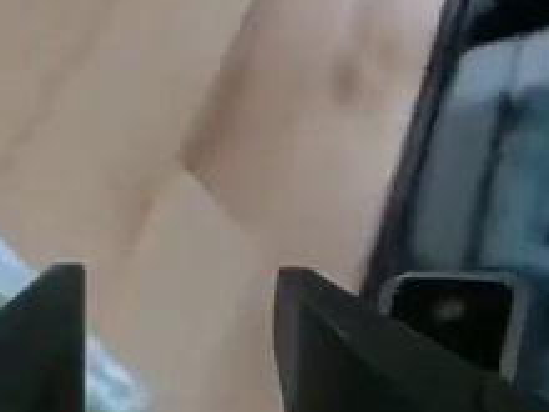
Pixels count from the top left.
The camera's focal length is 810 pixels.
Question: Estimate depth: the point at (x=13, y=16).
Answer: Roughly 188 mm.

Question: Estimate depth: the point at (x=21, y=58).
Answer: Roughly 189 mm.

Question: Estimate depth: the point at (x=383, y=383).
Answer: Roughly 75 mm.

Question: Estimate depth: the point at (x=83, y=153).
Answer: Roughly 203 mm.

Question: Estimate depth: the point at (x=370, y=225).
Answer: Roughly 308 mm.

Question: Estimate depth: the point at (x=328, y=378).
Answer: Roughly 87 mm.

